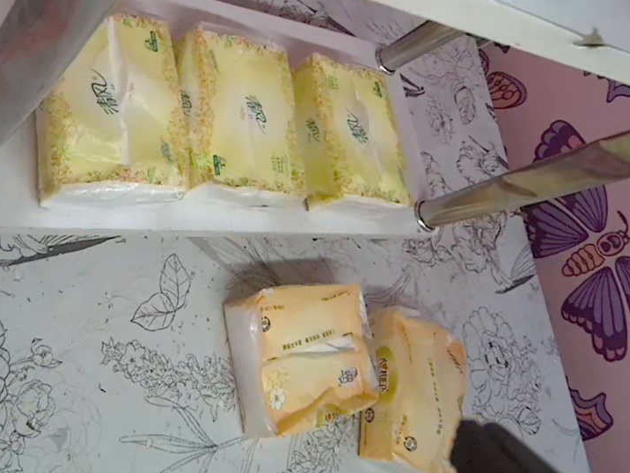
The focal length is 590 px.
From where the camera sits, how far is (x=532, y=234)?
0.93m

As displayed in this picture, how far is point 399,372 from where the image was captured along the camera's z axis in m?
0.58

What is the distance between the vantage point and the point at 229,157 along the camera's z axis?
42.3 cm

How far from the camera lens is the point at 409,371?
58.7cm

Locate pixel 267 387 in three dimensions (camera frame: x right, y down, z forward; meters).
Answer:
(-0.041, 0.103, 0.480)

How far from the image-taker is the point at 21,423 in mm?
381

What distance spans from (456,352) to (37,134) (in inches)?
17.45

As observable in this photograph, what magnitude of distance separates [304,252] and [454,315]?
0.21 m

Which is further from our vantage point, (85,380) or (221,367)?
(221,367)

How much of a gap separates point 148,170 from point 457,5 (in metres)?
0.23

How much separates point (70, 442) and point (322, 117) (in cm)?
29.3

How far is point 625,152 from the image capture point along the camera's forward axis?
0.49 m

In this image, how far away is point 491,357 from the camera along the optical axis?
74.9 cm

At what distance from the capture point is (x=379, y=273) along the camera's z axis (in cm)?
65.9

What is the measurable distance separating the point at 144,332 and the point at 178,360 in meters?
0.03

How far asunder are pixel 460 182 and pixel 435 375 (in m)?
0.28

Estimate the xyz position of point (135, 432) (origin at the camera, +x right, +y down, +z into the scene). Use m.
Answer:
(-0.132, 0.129, 0.436)

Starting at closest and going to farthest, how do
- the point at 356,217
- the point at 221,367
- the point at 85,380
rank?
the point at 85,380, the point at 221,367, the point at 356,217

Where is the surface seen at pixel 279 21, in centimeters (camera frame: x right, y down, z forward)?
(-3.5, -19.4, 55.6)

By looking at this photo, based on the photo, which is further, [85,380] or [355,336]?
[355,336]

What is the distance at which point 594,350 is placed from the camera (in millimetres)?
870

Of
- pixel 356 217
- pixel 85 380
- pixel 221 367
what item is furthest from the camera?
pixel 356 217
